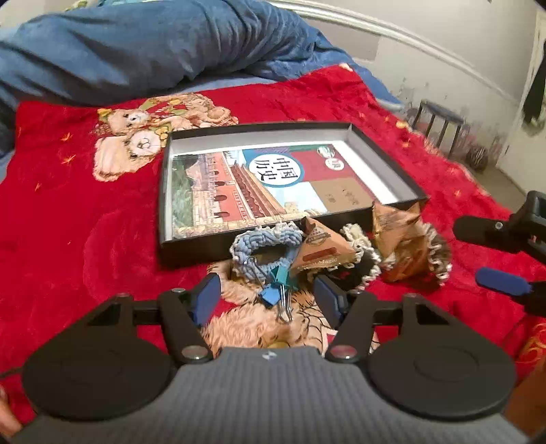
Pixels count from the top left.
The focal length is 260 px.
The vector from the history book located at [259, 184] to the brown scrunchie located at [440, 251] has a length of 227 mm.
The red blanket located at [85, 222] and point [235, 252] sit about 190 mm from each other.
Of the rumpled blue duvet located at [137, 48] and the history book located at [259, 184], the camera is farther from the rumpled blue duvet.
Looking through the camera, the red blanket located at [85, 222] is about 243 mm away.
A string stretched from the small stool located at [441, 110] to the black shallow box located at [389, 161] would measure 1254 mm.
